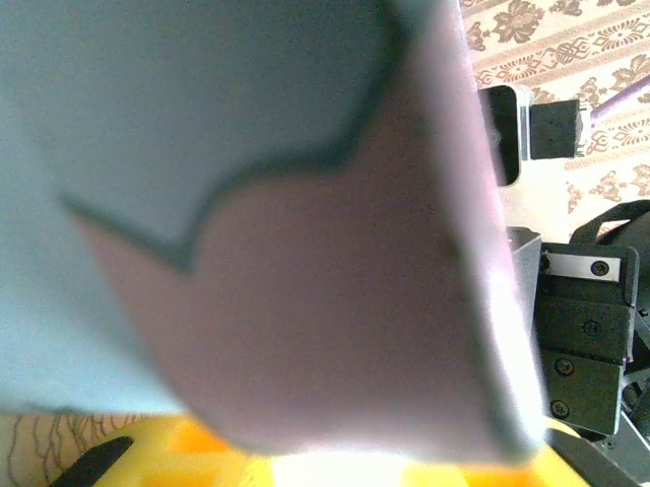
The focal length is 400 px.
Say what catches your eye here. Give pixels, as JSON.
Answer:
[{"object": "tin", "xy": [305, 254]}]

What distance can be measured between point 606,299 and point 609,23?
24.37 inches

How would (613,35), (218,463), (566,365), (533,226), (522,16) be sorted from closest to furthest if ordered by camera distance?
1. (218,463)
2. (566,365)
3. (533,226)
4. (613,35)
5. (522,16)

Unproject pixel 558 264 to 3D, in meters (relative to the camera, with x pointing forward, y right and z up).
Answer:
(0.156, 0.091, -0.008)

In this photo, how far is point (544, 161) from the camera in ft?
0.542

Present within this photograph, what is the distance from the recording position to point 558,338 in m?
0.147

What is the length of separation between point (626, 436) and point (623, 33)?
23.58 inches

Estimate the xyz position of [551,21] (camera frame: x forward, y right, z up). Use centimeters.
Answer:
(59.3, 33.9, 33.7)

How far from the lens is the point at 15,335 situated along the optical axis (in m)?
0.061

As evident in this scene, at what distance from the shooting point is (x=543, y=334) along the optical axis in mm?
150

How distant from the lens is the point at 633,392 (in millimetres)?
212

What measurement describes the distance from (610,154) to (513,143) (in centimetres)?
54.9

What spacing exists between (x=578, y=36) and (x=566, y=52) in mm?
25

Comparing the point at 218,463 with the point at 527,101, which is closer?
the point at 218,463

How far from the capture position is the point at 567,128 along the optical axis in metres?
0.156

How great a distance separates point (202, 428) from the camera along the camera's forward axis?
0.071 m

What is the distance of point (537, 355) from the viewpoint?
148mm

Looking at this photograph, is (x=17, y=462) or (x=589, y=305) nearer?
(x=17, y=462)
